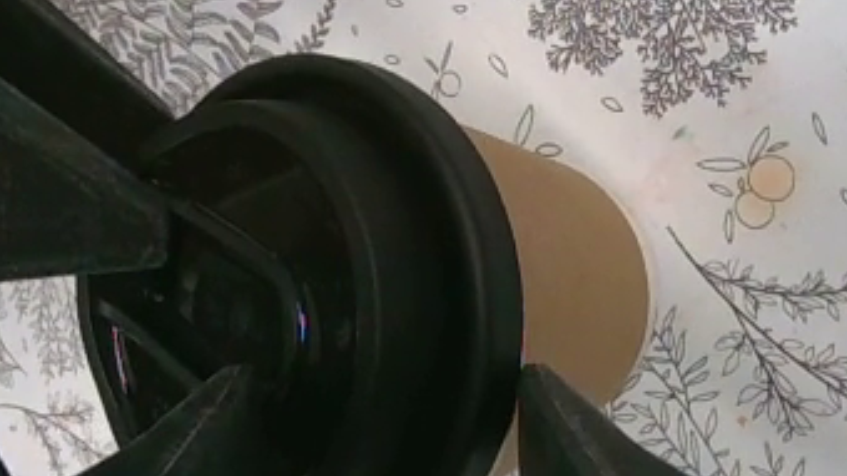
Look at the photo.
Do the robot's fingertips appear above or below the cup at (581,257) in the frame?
The robot's fingertips appear below the cup at (581,257) in the frame.
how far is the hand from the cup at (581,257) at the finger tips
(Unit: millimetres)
I'd put it at 59 millimetres.
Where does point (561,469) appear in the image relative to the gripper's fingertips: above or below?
In the image, point (561,469) is below the gripper's fingertips.
